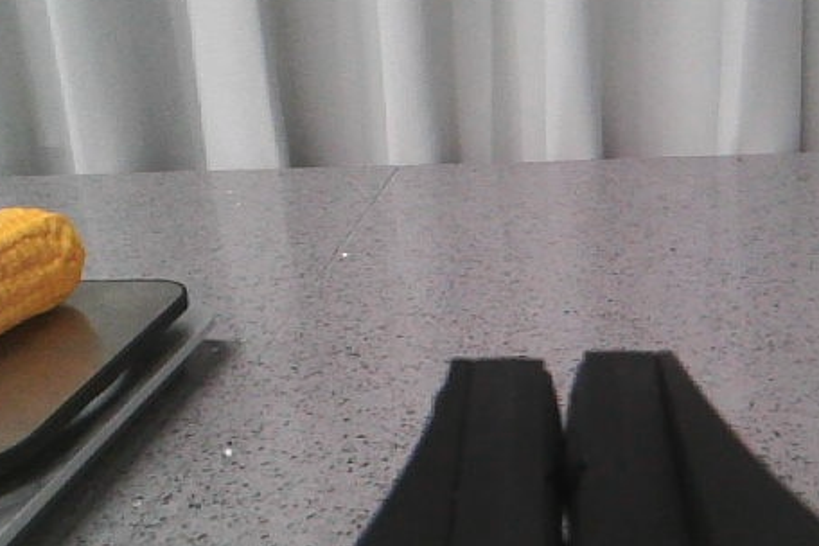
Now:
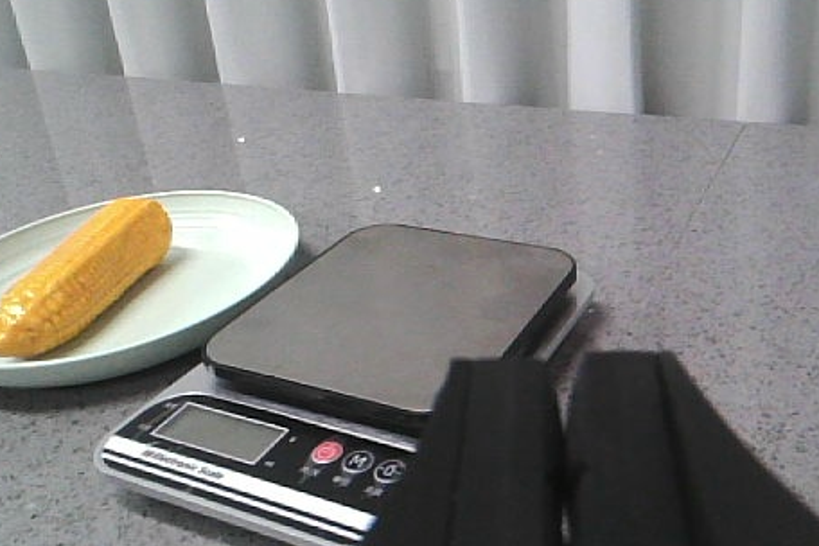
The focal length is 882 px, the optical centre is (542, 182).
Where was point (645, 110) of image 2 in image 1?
[294, 166]
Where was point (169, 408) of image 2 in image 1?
out of view
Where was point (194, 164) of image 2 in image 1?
out of view
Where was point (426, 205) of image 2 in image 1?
hidden
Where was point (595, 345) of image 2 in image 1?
[220, 382]
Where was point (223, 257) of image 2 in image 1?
out of view
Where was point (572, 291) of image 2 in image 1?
[186, 324]
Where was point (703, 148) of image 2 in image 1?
[353, 190]
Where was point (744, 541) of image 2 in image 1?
on the gripper
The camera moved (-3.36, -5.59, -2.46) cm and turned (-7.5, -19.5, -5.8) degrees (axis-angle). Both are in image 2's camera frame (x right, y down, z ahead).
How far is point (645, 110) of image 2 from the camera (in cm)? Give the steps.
Match in image 1: (294, 166)
Lens distortion: small
Corrected for the turn = (294, 166) rotated by (7.5, 19.5, 5.8) degrees = (608, 42)
Disparity in y = 42 - 110 = -68 px
Pixels from centre = 42 - 182 = -140 px
Depth = (focal length * move down - pixels from centre * move ahead) / disparity = (882 * (-5.59) - (-140) * (-2.46)) / (-68) = (-4930.38 - 344.4) / (-68) = -5274.78 / (-68) = 77.6 cm
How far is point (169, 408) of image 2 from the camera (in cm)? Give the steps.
Match in image 1: out of view, so can't triangulate
Estimated depth: about 38.3 cm
